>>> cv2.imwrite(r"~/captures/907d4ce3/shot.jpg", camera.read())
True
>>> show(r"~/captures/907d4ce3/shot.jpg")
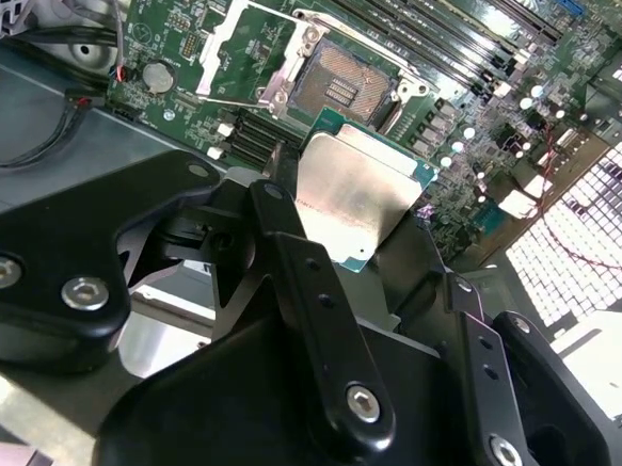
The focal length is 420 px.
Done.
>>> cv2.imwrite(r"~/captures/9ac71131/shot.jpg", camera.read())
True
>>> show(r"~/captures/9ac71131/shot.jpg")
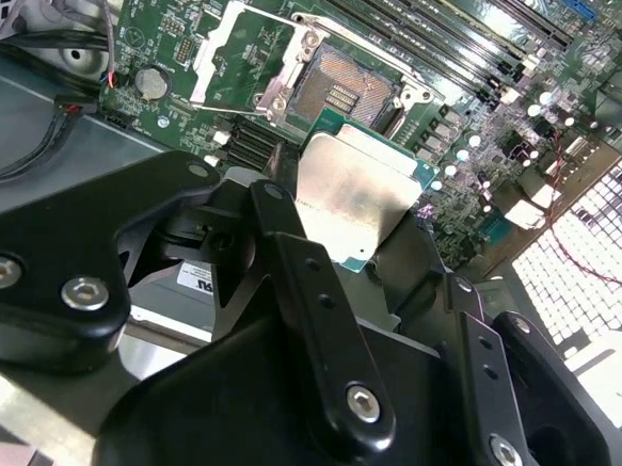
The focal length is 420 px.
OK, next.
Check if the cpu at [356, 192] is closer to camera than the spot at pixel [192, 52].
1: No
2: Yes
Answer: 2
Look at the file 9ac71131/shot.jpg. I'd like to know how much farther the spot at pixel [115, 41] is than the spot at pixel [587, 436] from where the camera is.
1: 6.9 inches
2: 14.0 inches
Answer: 1
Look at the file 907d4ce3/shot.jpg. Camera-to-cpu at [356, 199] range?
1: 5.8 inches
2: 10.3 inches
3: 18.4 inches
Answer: 1
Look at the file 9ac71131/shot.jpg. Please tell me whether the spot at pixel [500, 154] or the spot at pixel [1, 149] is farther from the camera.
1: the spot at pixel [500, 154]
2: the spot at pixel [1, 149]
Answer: 1
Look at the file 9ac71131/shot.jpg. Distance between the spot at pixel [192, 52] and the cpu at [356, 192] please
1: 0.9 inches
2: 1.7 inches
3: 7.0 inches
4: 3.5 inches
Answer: 3
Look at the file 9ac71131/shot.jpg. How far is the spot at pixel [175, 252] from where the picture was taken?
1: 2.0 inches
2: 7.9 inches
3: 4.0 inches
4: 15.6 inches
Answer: 3
